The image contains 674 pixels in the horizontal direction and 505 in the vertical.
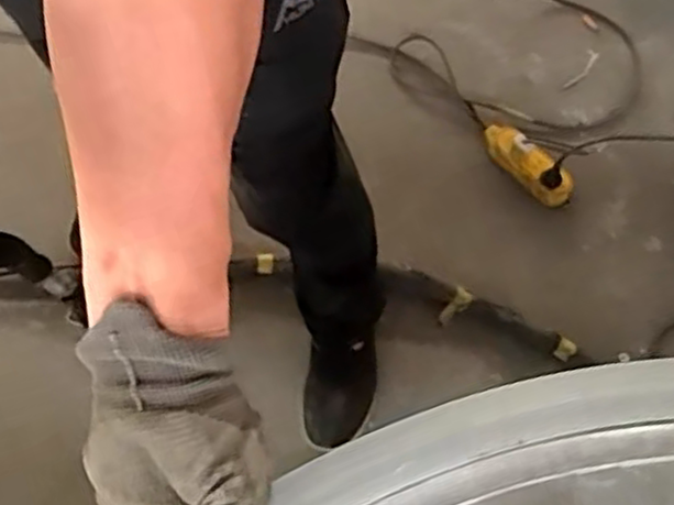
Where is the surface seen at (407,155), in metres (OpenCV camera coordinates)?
(0.121, -0.166, 1.348)

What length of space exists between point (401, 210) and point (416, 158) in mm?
98

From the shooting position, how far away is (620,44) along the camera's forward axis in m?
1.43

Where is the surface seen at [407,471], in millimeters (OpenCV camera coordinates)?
(34, 105, 379)

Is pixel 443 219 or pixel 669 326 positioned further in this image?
pixel 443 219

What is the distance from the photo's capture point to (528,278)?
4.142ft

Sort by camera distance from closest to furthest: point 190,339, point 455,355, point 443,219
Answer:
1. point 190,339
2. point 455,355
3. point 443,219

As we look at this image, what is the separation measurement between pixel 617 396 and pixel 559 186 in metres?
0.90

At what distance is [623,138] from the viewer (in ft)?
4.40

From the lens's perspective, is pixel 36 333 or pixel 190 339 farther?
pixel 36 333

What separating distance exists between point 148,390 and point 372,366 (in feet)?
2.57

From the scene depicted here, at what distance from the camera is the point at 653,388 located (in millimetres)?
406

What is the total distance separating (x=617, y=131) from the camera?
1340 mm

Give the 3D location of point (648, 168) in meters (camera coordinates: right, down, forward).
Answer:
(0.516, -0.139, 1.301)

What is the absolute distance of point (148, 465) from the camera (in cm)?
37.3

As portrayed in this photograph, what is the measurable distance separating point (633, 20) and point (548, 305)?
1.973 feet

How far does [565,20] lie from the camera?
1.46 meters

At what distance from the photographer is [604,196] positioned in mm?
1278

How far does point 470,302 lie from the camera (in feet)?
3.87

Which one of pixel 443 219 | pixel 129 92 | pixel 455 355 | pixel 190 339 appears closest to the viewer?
pixel 129 92

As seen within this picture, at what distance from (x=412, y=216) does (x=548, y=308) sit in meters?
0.27

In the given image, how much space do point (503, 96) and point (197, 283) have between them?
1129mm

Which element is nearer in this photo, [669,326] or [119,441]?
[119,441]
